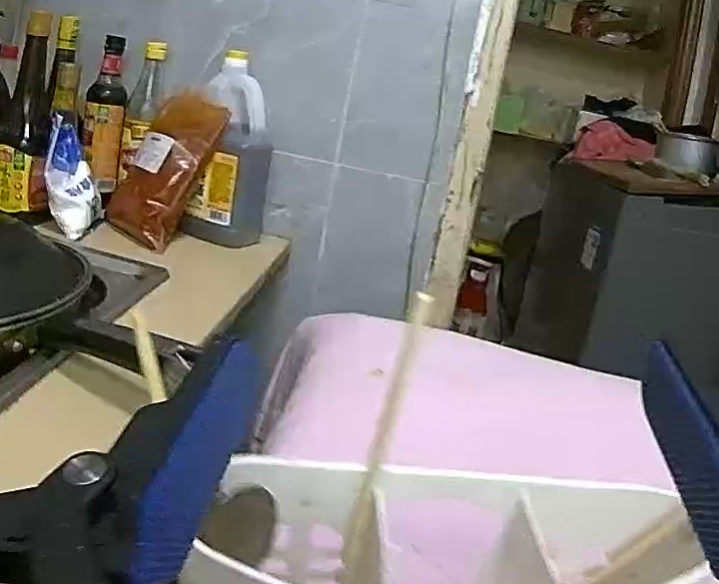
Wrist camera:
Which is nearer to us in this shot, pixel <562, 0> or pixel <438, 279>?
pixel <438, 279>
which is nearer, pixel <670, 519> or pixel <77, 509>
pixel <77, 509>
Give me the range from the camera to pixel <491, 24>. Roughly is fine. Don't use digits.
seventy-seven centimetres
Which has the lower depth value, pixel <705, 315> or pixel <209, 44>?
pixel <209, 44>
